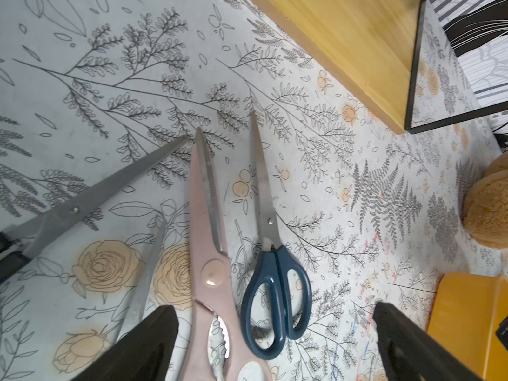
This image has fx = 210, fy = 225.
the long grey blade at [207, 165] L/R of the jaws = Left
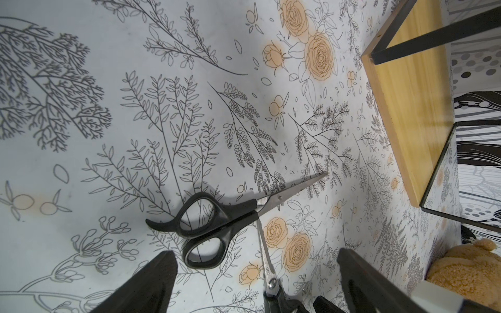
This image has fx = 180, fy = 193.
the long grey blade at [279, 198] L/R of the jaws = Right
